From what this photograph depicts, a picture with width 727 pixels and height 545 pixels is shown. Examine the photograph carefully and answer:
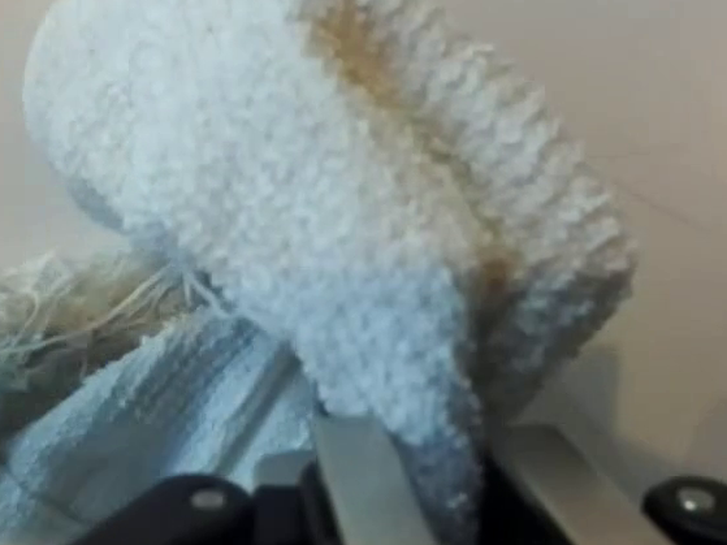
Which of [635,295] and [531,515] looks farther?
[635,295]

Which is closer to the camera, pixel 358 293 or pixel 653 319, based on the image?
pixel 358 293

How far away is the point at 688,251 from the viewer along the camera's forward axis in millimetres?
266

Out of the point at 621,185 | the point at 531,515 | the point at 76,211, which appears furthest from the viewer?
the point at 621,185

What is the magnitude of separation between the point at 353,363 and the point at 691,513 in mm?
46

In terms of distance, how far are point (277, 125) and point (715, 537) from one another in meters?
0.077

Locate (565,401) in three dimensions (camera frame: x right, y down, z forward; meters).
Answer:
(0.053, 0.035, 0.267)

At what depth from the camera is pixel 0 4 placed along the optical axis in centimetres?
20.9

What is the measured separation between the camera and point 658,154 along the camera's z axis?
0.259 metres

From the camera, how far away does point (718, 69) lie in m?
0.258

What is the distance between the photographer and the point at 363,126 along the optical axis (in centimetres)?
13.1

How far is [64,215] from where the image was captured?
0.220 m

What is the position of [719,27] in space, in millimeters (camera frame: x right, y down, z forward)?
(87, -60, 256)

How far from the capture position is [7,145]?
8.46 inches

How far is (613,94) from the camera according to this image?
0.827 ft

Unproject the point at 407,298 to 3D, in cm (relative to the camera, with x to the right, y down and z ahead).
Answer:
(0.5, 0.3, 12.7)

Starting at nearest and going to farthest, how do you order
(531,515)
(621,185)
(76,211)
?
(531,515)
(76,211)
(621,185)

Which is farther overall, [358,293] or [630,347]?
[630,347]

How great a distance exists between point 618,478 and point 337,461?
0.172 m

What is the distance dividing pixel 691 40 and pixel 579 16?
1.19 inches

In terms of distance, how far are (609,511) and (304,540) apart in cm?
3.8

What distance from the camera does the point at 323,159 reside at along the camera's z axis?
0.433 ft

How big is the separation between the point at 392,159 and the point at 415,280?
0.017 m
